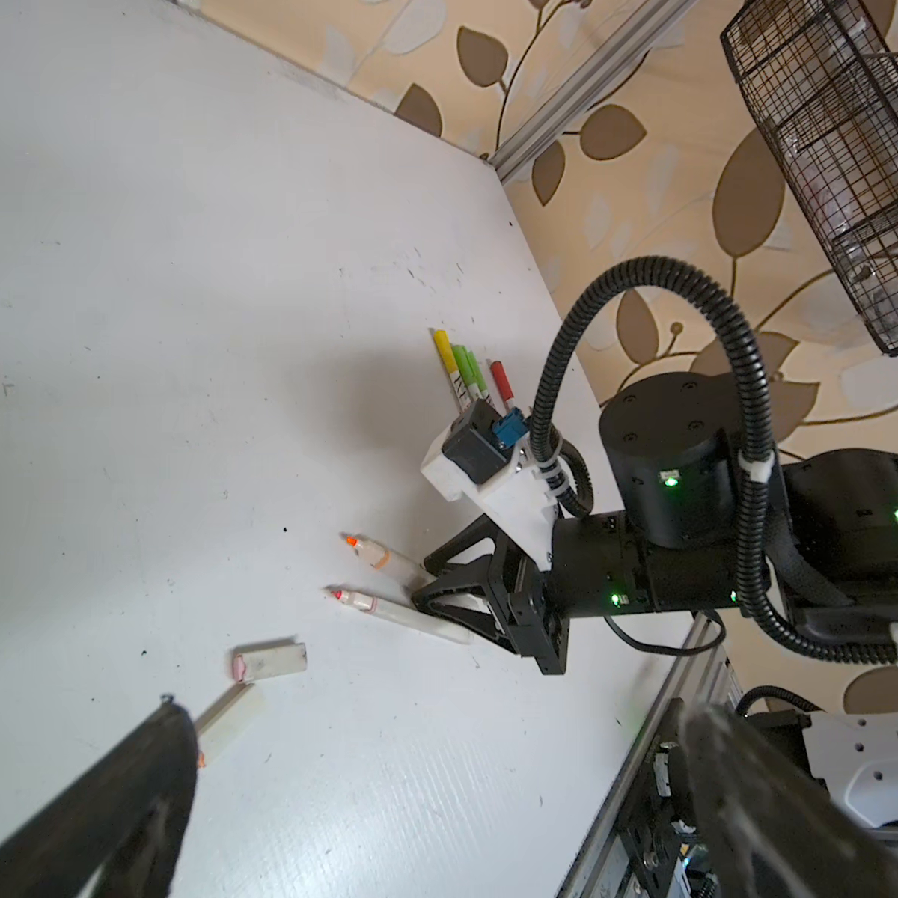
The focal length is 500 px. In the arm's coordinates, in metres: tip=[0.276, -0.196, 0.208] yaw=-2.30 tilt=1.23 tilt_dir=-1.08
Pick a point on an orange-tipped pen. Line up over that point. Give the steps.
Orange-tipped pen: pixel (381, 556)
Going straight down, the gripper lands at: (116, 793)
Error right in the image ≈ 0.122 m
Error up in the image ≈ 0.135 m
Image right, in the arm's axes = (cos(yaw), sin(yaw)) = (cos(-2.30), sin(-2.30)) = (-0.666, -0.746)
Image up, in the arm's axes = (-sin(yaw), cos(yaw)) = (0.746, -0.666)
Move = error right * image right + error up * image up = 0.122 * (-0.666, -0.746) + 0.135 * (0.746, -0.666) = (0.019, -0.181) m
New position = tip + move = (0.276, -0.196) + (0.019, -0.181) = (0.295, -0.377) m
Length of the move = sqrt(0.019^2 + (-0.181)^2) = 0.182 m
Lined up to begin with (within 0.02 m)? 0.182 >= 0.02, so no
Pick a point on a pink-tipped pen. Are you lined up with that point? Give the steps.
Pink-tipped pen: pixel (396, 614)
Going straight down, the gripper lands at: (116, 793)
Error right in the image ≈ 0.135 m
Error up in the image ≈ 0.098 m
Image right, in the arm's axes = (cos(yaw), sin(yaw)) = (cos(-2.30), sin(-2.30)) = (-0.666, -0.746)
Image up, in the arm's axes = (-sin(yaw), cos(yaw)) = (0.746, -0.666)
Move = error right * image right + error up * image up = 0.135 * (-0.666, -0.746) + 0.098 * (0.746, -0.666) = (-0.017, -0.166) m
New position = tip + move = (0.276, -0.196) + (-0.017, -0.166) = (0.259, -0.362) m
Length of the move = sqrt((-0.017)^2 + (-0.166)^2) = 0.167 m
Lined up (within 0.02 m)? 0.167 >= 0.02, so no
